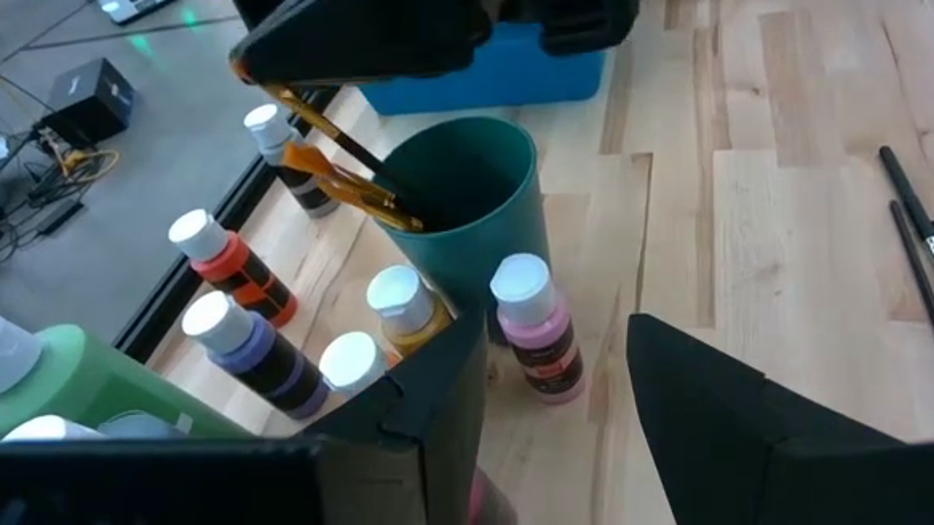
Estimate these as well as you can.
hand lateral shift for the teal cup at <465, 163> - 3.7 cm to the left
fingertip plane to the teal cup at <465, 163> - 19.5 cm
